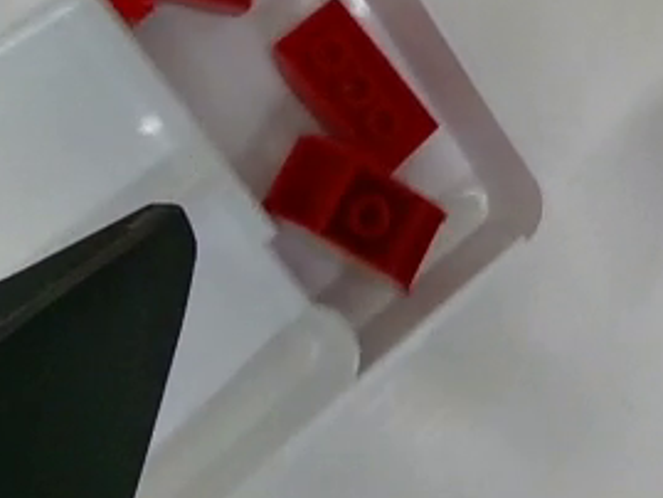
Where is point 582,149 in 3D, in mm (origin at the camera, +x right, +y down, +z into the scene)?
(111, -44, 417)

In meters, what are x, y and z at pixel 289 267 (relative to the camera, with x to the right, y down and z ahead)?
(-0.015, 0.006, 0.370)

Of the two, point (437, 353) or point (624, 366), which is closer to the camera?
point (437, 353)

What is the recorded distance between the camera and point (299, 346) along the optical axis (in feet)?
1.221

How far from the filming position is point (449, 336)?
1.304 feet

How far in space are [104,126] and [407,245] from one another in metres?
0.112

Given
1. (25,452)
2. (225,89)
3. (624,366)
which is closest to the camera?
(25,452)

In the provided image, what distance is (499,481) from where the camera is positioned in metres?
0.408

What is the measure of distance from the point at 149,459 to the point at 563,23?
0.242 meters

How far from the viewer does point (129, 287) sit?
131 millimetres

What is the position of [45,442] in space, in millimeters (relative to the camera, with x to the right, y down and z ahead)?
(-30, 20, 110)

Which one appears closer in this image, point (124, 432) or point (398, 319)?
point (124, 432)

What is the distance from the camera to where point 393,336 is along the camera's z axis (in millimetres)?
353

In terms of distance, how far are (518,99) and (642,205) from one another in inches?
3.14

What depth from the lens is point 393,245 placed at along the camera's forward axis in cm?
34.3

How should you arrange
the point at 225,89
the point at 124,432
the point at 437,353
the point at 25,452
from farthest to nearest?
the point at 437,353 > the point at 225,89 > the point at 124,432 > the point at 25,452

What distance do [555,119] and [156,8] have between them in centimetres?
17.4

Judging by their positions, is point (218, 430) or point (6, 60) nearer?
point (6, 60)

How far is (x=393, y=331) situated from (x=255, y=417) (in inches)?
2.32

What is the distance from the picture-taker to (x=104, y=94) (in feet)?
1.128

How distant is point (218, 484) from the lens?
35.8 cm

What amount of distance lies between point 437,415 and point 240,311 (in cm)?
9.3

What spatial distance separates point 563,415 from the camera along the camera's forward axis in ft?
1.372
